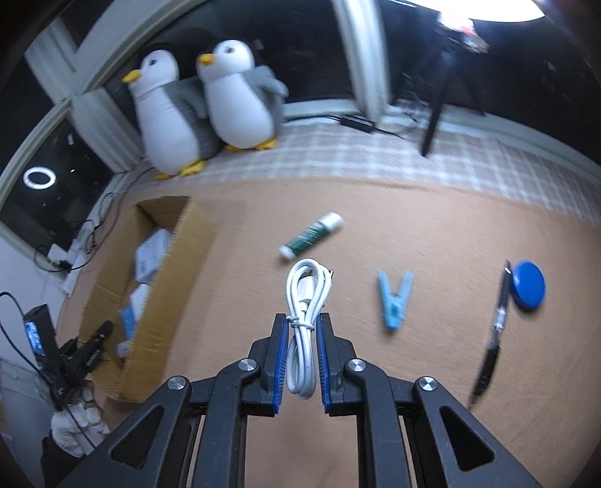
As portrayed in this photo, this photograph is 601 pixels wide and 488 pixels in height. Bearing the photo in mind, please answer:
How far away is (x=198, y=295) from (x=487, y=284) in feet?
1.085

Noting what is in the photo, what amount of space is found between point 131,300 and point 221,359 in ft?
0.544

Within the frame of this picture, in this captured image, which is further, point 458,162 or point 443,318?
point 458,162

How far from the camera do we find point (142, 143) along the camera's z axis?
551mm

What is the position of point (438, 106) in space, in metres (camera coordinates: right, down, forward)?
(0.180, -0.203, 0.214)

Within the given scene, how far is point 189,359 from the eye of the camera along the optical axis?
0.754 ft

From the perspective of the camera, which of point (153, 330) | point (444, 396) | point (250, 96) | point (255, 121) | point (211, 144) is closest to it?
point (444, 396)

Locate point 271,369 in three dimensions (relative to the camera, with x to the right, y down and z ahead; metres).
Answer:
(-0.011, 0.039, 0.077)

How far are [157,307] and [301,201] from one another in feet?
0.702

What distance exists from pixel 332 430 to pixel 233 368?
0.153 metres

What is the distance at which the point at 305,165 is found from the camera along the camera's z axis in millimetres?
322

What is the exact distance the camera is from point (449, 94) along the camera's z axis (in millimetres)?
271

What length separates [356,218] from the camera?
0.837ft

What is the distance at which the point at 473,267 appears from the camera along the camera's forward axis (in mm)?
192

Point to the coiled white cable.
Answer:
(306, 300)

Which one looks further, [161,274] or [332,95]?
[332,95]

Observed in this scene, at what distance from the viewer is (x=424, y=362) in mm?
170

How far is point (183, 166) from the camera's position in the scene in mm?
402
